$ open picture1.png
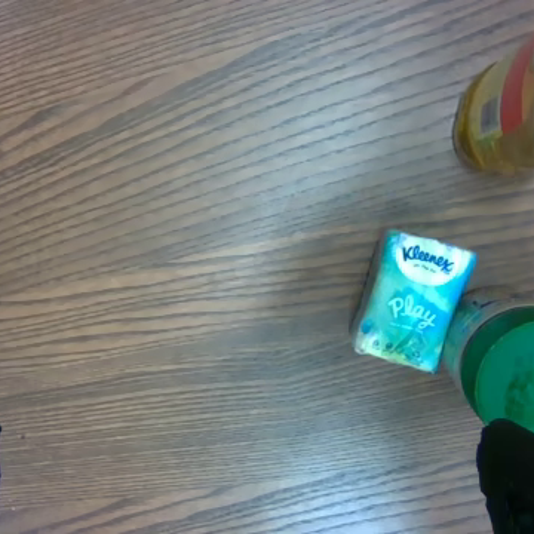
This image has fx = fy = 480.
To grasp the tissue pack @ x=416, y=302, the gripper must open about 2 inches.
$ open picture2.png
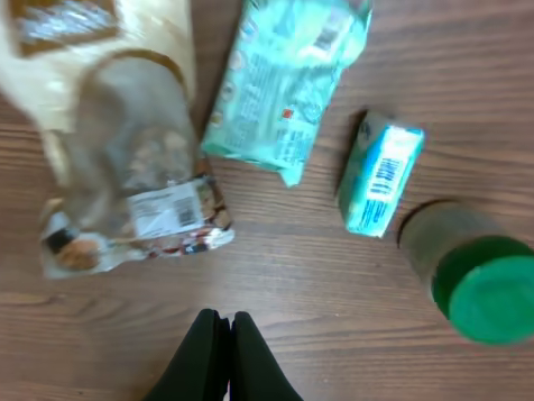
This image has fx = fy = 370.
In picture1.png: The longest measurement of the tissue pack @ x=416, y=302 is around 3 inches.
